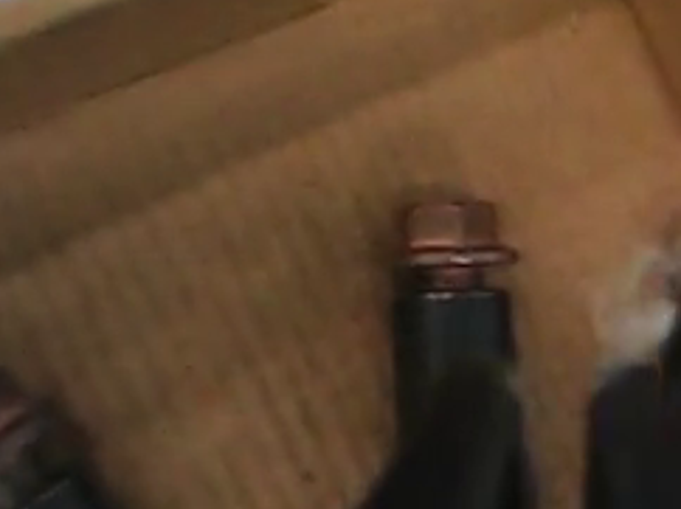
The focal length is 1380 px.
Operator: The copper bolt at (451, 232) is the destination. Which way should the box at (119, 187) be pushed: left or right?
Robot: right
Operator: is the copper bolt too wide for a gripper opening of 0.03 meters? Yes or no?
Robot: No
